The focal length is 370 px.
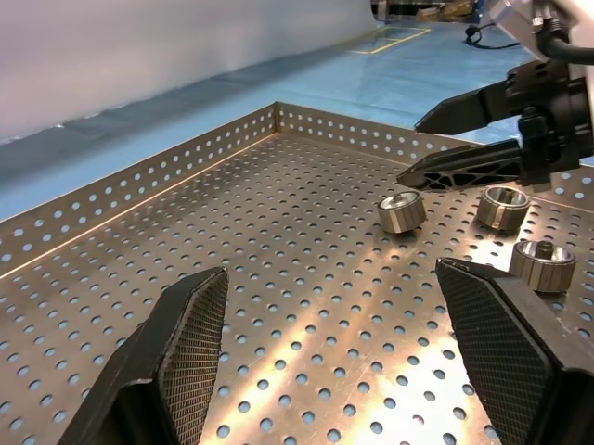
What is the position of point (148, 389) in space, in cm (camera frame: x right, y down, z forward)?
(-2.5, 2.7, 6.0)

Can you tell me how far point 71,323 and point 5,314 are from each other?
0.048m

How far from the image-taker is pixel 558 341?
0.064 meters

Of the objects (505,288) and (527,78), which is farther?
(527,78)

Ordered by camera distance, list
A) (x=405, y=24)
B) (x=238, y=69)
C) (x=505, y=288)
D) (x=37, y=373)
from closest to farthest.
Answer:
(x=505, y=288)
(x=37, y=373)
(x=238, y=69)
(x=405, y=24)

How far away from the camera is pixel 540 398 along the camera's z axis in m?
0.062

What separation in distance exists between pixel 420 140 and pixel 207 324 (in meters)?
0.332

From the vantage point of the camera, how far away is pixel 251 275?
0.851 ft

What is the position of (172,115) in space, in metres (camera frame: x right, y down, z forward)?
(-0.189, -0.166, 0.545)

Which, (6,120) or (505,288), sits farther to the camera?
(6,120)

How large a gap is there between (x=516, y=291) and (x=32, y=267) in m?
0.313

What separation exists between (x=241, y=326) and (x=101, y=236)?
0.521 feet

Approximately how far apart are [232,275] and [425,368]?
5.38 inches

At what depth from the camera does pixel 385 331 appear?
217mm

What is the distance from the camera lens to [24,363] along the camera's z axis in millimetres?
206

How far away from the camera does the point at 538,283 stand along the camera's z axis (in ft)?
0.756

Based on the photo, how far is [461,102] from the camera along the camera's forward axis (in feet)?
0.906

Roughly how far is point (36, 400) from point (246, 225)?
0.176 meters

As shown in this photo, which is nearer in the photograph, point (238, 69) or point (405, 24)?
point (238, 69)

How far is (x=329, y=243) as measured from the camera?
0.285m

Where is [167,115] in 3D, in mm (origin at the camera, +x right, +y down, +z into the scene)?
(-196, -167, 546)

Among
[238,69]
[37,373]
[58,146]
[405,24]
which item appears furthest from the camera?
[405,24]

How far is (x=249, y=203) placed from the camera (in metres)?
0.334
